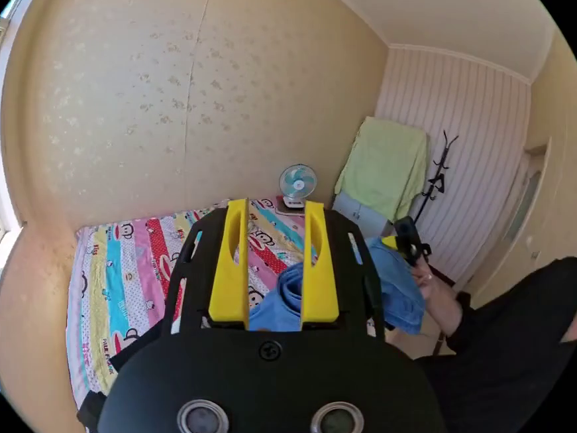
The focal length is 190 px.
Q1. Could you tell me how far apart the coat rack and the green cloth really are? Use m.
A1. 0.71

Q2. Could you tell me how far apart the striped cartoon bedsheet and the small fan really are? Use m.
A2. 1.56

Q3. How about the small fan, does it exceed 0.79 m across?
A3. no

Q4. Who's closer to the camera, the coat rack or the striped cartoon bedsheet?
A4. striped cartoon bedsheet

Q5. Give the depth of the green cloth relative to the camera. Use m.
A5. 2.12

